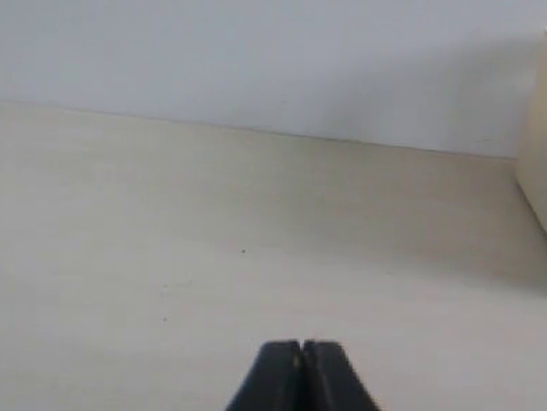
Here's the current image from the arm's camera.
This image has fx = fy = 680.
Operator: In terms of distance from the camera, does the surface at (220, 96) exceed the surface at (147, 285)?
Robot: Yep.
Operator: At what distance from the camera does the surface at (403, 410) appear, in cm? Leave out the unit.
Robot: 37.6
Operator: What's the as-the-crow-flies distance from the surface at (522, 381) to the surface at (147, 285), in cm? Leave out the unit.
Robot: 24.4
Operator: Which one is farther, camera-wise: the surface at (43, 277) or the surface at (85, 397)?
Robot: surface at (43, 277)
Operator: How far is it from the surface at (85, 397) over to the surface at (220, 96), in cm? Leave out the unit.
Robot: 37.5
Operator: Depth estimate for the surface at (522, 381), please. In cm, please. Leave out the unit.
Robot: 40.2
